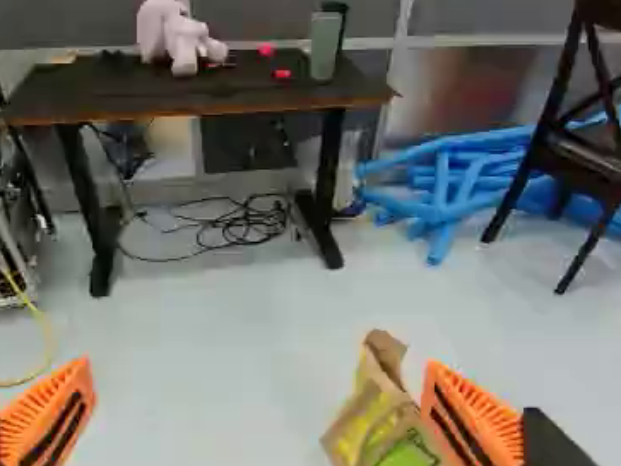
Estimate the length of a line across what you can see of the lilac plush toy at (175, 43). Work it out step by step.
Actual size ≈ 26.3 cm
Opposite edges: (140, 7), (197, 66)
Size in pixels = √((197 - 140)² + (66 - 7)²) = 82 px
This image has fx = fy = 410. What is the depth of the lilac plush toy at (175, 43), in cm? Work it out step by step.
Depth = focal length · actual size / size in pixels = 410 · 26.3 / 82 = 131.5 cm
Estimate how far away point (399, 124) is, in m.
1.887
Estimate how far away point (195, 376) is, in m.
1.227
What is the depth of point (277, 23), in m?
1.499
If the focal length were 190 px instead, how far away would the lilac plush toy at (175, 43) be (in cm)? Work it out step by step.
Depth = focal length · actual size / size in pixels = 190 · 26.3 / 82 = 60.9 cm
